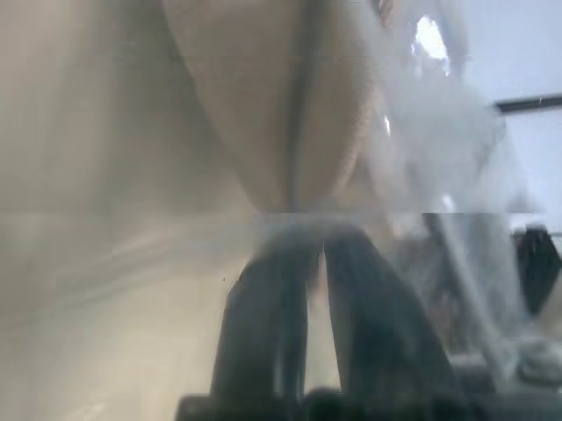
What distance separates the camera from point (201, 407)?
55 millimetres

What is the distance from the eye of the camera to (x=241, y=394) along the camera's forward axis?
0.066 m

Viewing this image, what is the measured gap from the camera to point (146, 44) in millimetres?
120

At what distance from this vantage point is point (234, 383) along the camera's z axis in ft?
0.228

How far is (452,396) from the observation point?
5.6 centimetres

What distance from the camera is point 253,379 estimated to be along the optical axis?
70 mm
